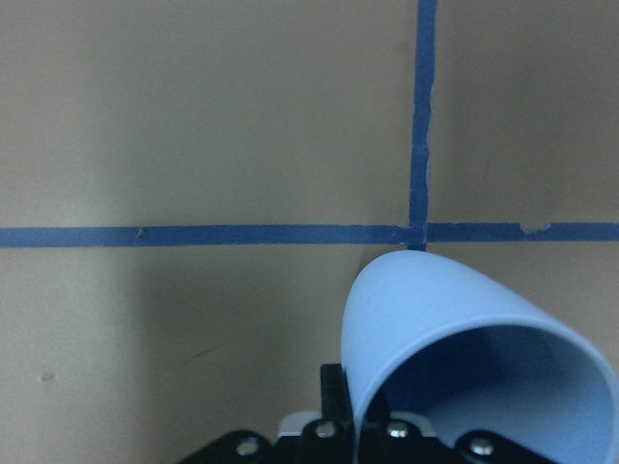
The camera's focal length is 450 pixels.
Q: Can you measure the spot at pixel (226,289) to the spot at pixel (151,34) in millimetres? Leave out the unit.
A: 128
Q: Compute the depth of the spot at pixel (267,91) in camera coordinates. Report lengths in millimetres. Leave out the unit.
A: 217
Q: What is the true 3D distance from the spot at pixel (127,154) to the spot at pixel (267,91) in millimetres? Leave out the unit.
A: 75
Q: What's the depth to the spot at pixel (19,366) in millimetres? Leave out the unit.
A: 230
